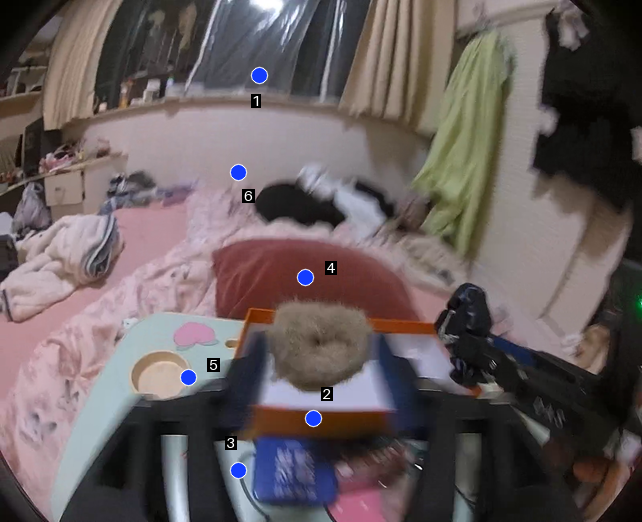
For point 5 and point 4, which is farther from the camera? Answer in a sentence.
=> Point 4 lies farther out.
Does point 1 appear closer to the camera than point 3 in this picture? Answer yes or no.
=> No.
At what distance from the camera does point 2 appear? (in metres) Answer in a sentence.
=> Its depth is about 0.164 meters.
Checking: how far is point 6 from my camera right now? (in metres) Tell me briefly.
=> Close to 1.222 meters.
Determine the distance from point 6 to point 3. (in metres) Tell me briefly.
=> Straight line: 1.339 meters.
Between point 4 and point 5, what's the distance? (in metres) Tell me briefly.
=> Roughly 0.220 meters.
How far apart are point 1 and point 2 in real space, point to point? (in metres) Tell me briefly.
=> About 1.461 meters.
